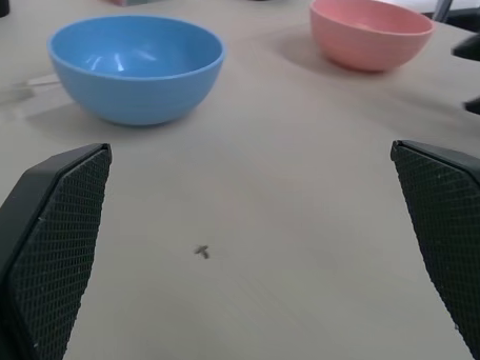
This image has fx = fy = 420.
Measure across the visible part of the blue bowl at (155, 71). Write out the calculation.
True size ≈ 11.9 cm
Edges: (54, 66), (218, 75)
Apparent size = sqrt((218 - 54)^2 + (75 - 66)^2) = 164 px
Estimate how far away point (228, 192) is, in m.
0.272
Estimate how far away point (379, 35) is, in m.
0.410
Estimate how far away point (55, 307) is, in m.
0.069
